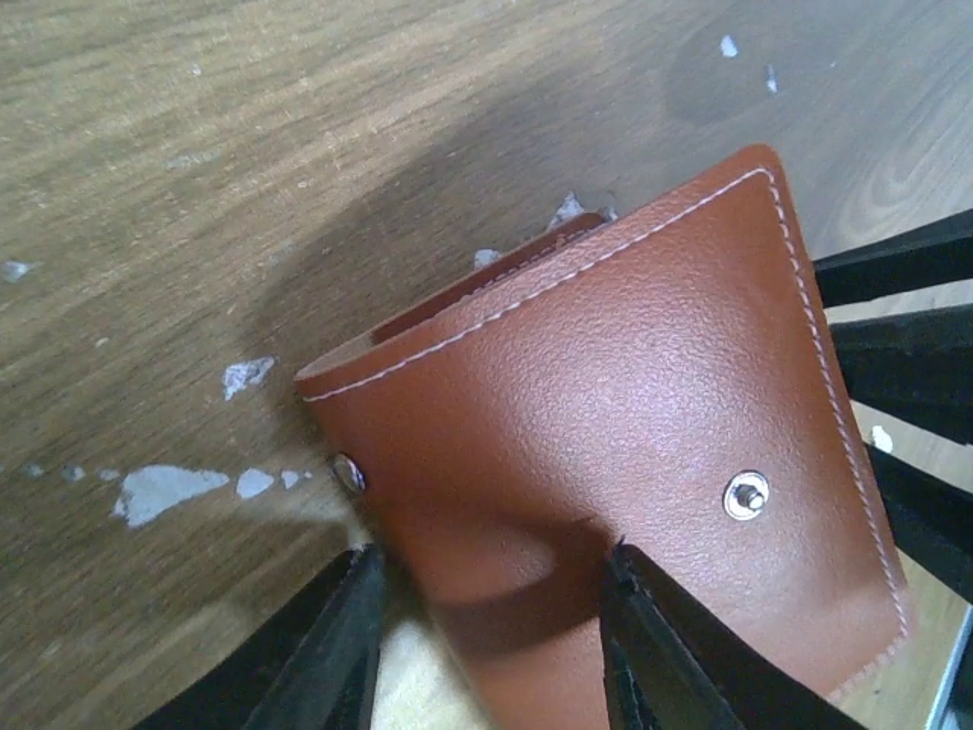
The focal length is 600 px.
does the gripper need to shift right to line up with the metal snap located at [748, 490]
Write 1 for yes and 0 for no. 1
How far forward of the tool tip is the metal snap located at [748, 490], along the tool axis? 0.9 centimetres
